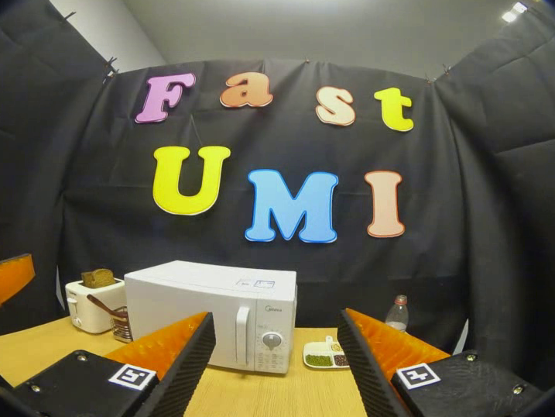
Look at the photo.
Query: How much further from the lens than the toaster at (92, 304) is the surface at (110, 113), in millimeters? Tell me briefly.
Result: Around 497 mm, I think.
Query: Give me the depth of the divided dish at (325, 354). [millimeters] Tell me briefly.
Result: 549 mm or so.
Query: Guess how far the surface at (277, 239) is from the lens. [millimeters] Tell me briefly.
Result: Approximately 894 mm.
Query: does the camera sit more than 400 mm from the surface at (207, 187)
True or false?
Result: true
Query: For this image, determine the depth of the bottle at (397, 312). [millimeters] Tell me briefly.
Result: Close to 525 mm.
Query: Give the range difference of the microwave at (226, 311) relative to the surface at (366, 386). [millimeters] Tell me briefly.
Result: 382 mm farther.
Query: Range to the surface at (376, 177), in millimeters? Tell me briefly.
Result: 917 mm from the camera.
